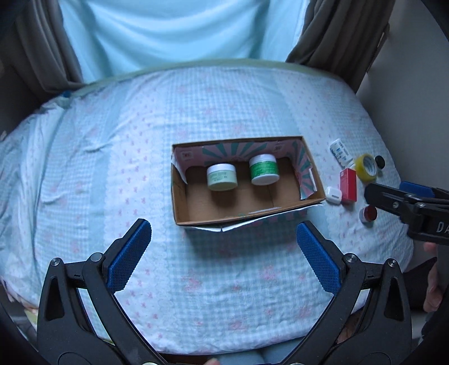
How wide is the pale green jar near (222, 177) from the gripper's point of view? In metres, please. 0.068
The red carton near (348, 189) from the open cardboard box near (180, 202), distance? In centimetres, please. 48.8
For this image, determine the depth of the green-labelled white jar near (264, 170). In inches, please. 16.0
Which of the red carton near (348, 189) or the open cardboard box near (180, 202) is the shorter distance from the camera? open cardboard box
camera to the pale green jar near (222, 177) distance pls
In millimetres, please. 390
